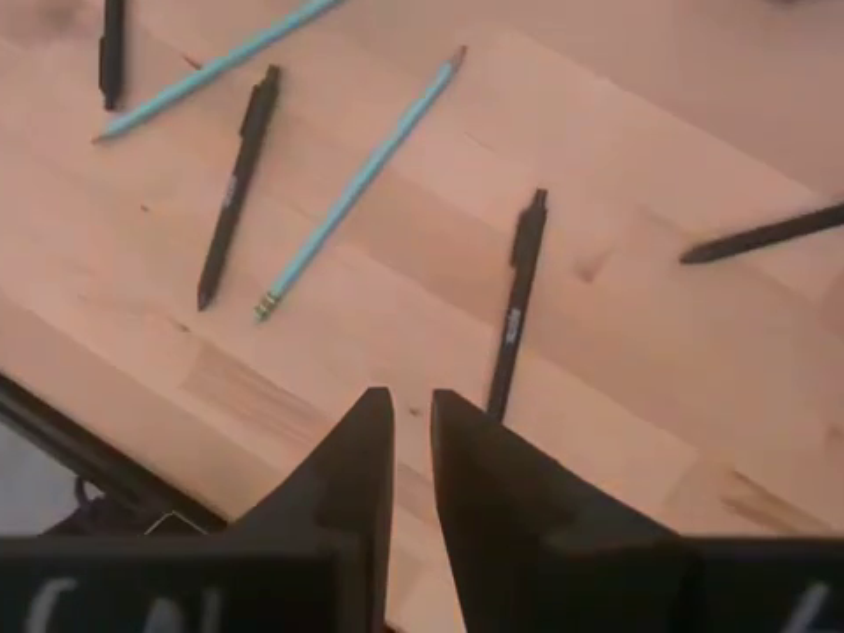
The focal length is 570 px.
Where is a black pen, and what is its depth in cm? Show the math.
Location: (266, 94)
Endpoints: (199, 304), (274, 66)
Span in the image = sqrt((274 - 199)**2 + (304 - 66)**2) = 250 px
True span ~ 14.3 cm
Distance = focal length * true span / span in the image = 570 * 14.3 / 250 = 32.6 cm
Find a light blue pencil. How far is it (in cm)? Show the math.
Location: (422, 106)
Endpoints: (257, 316), (465, 47)
Span in the image = sqrt((465 - 257)**2 + (316 - 47)**2) = 340 px
True span ~ 18.8 cm
Distance = focal length * true span / span in the image = 570 * 18.8 / 340 = 31.5 cm
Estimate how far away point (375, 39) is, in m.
0.310
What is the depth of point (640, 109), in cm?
29.2
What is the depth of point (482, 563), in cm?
7.8
